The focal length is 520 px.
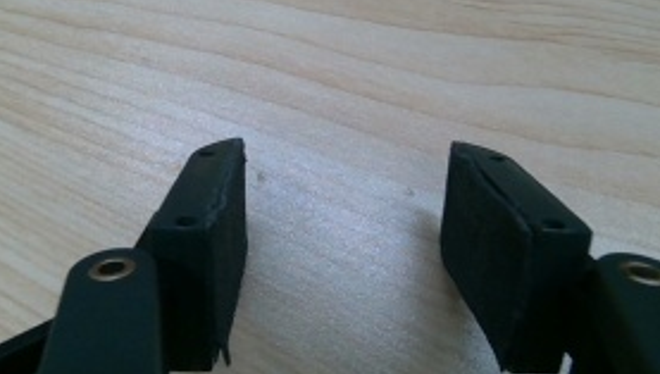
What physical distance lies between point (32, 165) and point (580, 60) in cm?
13.7

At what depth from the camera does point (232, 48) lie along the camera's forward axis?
132 millimetres

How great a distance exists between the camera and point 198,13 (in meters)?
0.138

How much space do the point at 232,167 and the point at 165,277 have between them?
0.074ft

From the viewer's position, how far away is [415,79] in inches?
5.14

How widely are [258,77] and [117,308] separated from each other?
81 mm

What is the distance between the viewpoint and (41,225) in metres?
0.107

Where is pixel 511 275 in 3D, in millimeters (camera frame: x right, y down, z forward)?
(25, 12, 72)

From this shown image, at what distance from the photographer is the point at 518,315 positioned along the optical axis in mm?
72

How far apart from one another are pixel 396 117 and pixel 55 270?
8.2 centimetres

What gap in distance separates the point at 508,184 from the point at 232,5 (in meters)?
0.095

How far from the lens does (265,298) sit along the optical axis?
10.3 cm

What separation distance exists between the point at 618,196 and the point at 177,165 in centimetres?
9.9

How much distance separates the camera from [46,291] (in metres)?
0.101

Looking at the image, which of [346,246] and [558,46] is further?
[558,46]

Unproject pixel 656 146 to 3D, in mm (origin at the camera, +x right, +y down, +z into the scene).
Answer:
(77, -10, 125)

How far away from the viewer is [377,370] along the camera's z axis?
98mm

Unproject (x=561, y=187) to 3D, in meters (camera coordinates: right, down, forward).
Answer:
(0.052, 0.000, 0.118)

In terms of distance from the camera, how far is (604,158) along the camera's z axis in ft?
0.402

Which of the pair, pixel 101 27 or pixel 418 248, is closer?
pixel 418 248

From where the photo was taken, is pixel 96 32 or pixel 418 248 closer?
pixel 418 248
